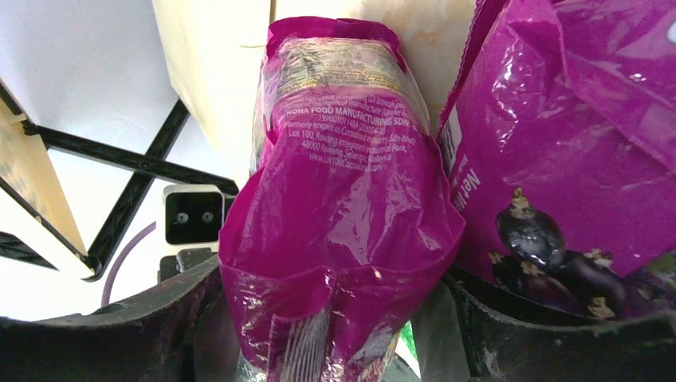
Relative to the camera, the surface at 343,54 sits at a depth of 12.0 centimetres.
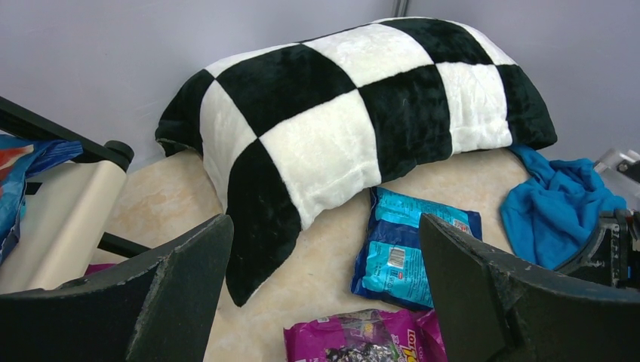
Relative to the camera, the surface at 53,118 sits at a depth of 47.6 centimetres.
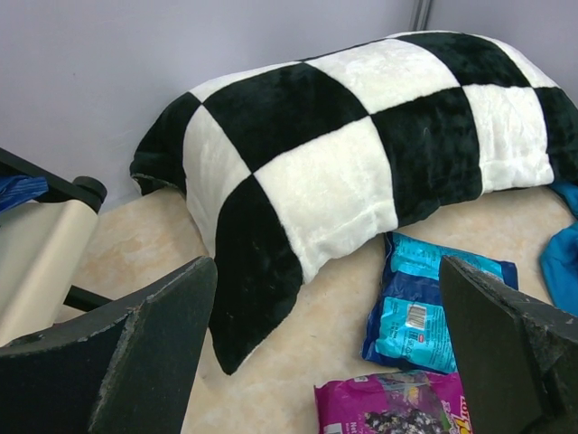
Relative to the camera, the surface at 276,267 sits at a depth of 39.5 centimetres.
